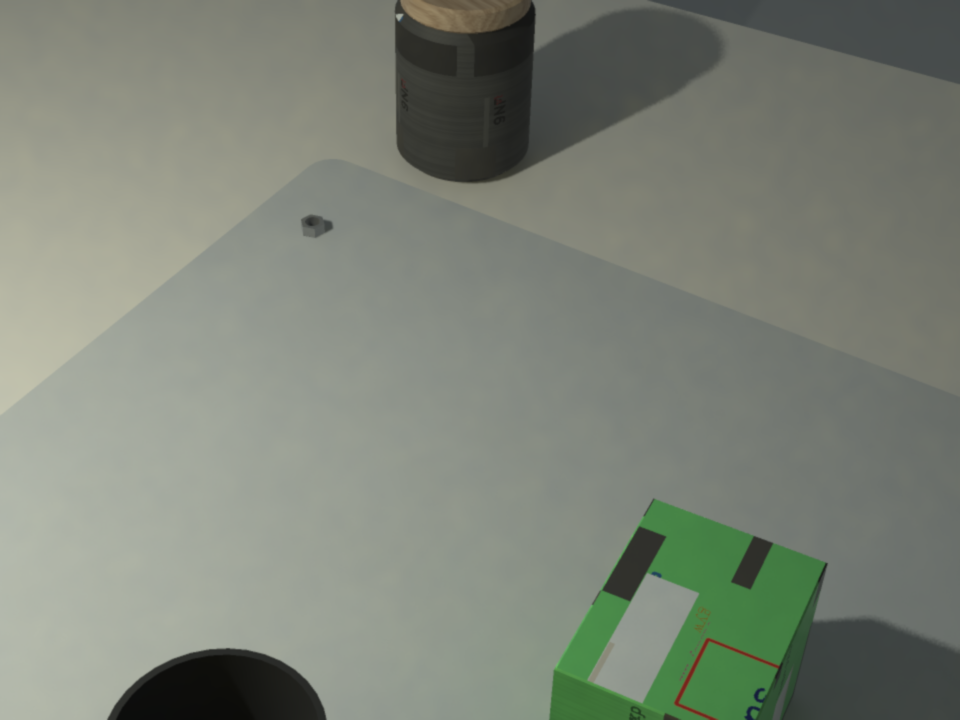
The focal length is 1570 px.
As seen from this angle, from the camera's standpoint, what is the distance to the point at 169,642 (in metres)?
0.698

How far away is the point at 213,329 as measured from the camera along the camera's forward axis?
0.858 meters

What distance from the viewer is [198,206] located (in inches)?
37.12

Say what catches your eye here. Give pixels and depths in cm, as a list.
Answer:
- nut [312, 226]: 91.8 cm

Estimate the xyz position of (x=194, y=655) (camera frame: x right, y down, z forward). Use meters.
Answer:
(-0.108, 0.111, 0.592)

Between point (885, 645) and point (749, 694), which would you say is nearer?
point (749, 694)

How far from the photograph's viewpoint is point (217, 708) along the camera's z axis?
1.992 feet

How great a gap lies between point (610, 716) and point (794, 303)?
0.369 metres

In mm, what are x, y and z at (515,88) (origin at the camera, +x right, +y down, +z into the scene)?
(21, -161, 932)

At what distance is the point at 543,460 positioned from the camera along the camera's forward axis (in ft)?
2.589

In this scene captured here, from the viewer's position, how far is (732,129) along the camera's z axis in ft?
3.346

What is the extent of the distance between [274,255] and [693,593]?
389mm

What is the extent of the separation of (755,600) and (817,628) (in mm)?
117

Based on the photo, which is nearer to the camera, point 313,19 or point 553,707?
point 553,707

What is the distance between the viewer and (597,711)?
1.926 ft

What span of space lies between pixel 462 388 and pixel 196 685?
273mm

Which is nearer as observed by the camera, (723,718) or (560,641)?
(723,718)

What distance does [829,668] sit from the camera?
697mm
